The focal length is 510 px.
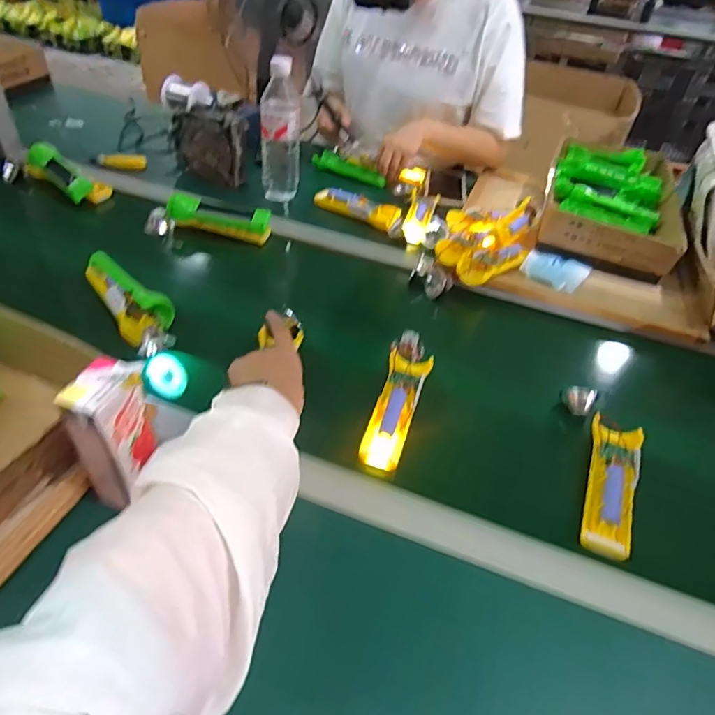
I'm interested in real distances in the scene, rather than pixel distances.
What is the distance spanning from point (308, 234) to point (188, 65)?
1965 mm

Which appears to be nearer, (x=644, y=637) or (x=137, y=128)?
(x=644, y=637)

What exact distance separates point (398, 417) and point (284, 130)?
1.863ft

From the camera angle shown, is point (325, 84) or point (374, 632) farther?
point (325, 84)

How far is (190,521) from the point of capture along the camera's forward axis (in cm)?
27.0

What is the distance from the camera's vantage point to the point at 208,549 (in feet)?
0.89

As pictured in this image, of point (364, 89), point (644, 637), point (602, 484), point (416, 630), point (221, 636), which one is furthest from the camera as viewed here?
point (364, 89)

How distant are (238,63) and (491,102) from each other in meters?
0.72

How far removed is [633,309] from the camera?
0.78 meters

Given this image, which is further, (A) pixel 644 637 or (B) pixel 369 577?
(B) pixel 369 577

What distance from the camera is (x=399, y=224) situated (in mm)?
861

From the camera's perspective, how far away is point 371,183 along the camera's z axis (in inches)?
40.82

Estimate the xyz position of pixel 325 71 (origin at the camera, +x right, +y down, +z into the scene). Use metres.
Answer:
(-0.070, -0.629, 1.122)

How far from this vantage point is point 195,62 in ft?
7.84

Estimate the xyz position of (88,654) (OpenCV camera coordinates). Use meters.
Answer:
(-0.102, 0.112, 0.192)

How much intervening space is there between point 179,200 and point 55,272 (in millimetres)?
419

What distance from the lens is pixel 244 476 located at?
0.32 m

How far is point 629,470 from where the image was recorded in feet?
1.71

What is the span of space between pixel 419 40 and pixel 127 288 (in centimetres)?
75.0

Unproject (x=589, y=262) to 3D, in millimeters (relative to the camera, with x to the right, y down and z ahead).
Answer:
(392, -161, 860)

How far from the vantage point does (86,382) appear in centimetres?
39.3

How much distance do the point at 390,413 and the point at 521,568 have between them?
0.802ft

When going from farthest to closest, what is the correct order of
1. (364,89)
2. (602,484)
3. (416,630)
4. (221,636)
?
1. (364,89)
2. (602,484)
3. (416,630)
4. (221,636)
